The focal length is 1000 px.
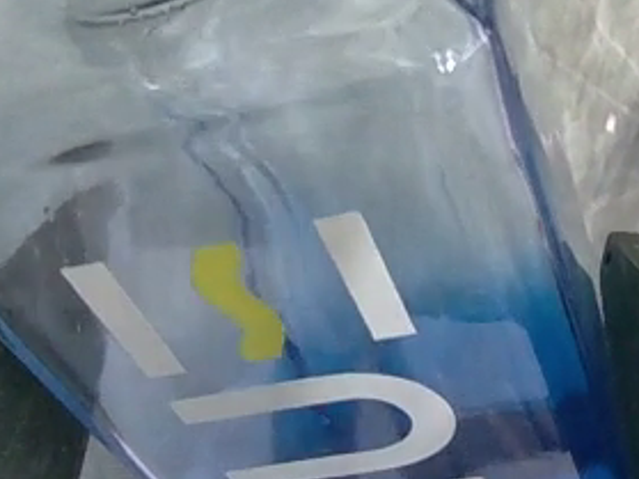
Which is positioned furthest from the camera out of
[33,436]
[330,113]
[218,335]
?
[33,436]

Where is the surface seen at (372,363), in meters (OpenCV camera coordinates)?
(0.006, 0.013, 0.104)

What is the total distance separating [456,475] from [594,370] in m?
0.02

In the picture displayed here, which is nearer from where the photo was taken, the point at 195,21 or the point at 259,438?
the point at 195,21

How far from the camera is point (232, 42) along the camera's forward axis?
8.2cm

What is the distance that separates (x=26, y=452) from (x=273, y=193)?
5.3cm

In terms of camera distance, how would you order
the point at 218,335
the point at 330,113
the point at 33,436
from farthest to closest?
the point at 33,436 > the point at 218,335 > the point at 330,113

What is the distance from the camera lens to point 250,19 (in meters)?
0.08

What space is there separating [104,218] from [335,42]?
0.03 meters

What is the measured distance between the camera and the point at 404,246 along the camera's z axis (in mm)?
92

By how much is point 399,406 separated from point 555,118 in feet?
0.59

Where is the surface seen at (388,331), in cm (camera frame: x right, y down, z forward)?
(0.7, 0.9, 10.1)

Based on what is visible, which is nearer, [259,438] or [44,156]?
[44,156]

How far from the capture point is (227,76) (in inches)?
3.20

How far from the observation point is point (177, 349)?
0.339ft

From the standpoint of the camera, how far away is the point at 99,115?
8.4 cm

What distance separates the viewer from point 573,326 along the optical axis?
10.6cm

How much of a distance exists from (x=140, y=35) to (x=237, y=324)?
3.1 centimetres

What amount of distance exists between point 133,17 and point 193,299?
28mm

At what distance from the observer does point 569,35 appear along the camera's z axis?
0.857 ft

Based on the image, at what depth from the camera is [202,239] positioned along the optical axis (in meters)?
0.09

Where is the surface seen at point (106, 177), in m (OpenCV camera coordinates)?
(-0.018, -0.005, 0.087)

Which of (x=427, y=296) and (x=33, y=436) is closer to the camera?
(x=427, y=296)
